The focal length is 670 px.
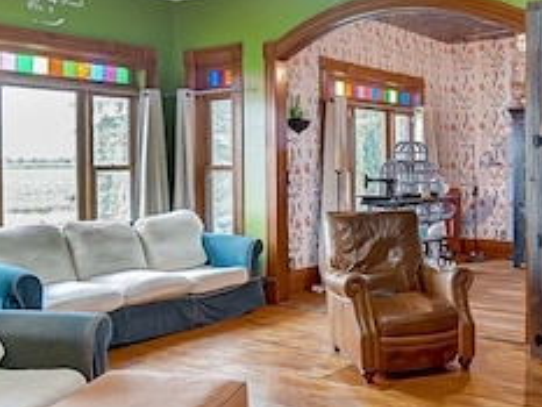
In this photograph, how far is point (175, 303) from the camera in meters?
5.36

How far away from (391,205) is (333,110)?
49.1 inches

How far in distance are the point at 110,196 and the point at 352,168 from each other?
2530 mm

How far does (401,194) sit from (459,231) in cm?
166

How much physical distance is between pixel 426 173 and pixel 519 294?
90.6 inches

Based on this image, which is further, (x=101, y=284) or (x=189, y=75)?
(x=189, y=75)

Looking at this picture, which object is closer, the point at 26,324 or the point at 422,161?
the point at 26,324

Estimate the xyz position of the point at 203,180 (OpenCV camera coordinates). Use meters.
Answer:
(-0.60, -0.24, 6.83)

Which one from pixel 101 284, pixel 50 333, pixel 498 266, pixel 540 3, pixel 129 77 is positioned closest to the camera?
pixel 50 333

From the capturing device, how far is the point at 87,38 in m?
6.10

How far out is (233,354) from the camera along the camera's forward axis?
15.5ft

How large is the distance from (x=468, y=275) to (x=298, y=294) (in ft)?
8.91

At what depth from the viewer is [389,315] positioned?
398 cm

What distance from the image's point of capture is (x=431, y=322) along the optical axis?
13.0 feet

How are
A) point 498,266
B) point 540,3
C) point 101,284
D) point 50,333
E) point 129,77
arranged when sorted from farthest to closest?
point 498,266, point 129,77, point 101,284, point 540,3, point 50,333

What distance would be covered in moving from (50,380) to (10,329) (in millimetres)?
397

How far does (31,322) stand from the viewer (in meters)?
3.16

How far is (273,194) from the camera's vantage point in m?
6.17

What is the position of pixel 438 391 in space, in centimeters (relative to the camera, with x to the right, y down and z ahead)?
(96, 106, 374)

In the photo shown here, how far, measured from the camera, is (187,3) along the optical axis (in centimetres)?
670

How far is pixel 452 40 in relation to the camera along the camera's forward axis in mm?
8715

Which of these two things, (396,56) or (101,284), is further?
(396,56)

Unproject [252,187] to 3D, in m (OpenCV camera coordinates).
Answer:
(-0.12, -0.16, 6.33)
